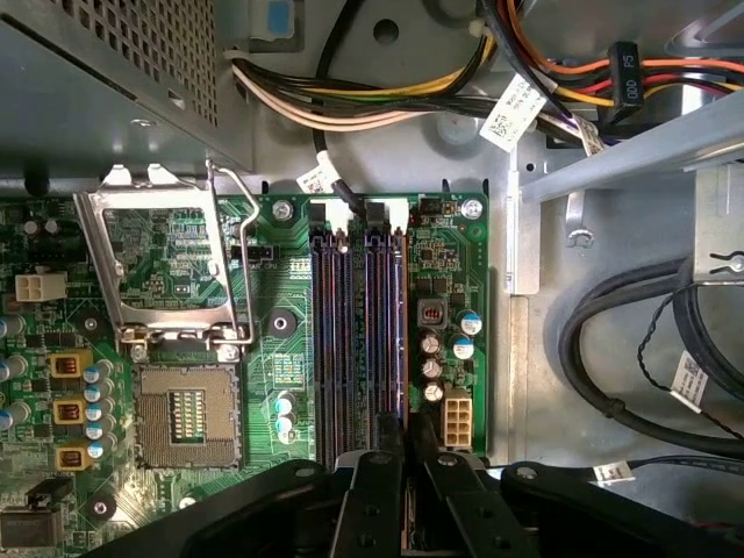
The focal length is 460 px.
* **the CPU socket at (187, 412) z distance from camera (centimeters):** 18.1
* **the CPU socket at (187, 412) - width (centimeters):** 4.0
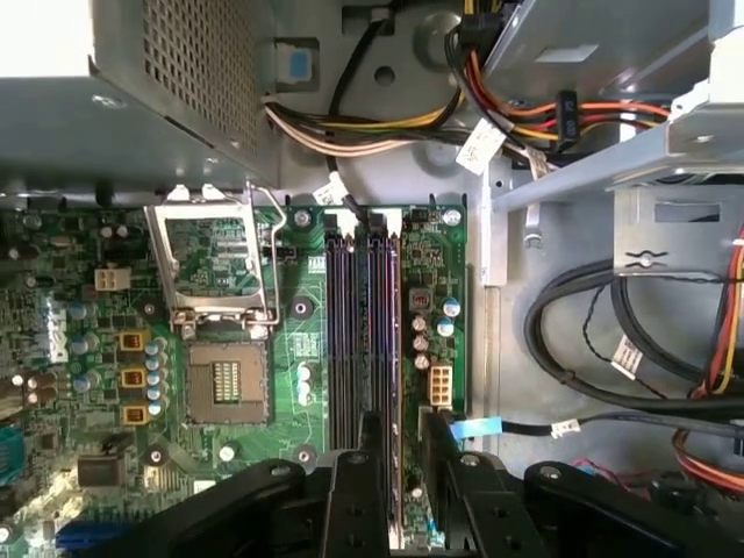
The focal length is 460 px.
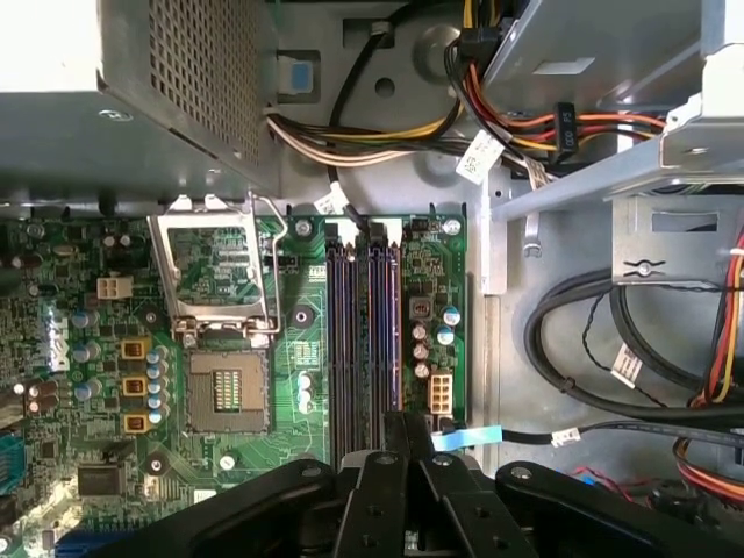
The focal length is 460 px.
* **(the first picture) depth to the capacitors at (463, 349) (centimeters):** 17.1
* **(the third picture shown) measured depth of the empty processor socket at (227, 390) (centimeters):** 22.8
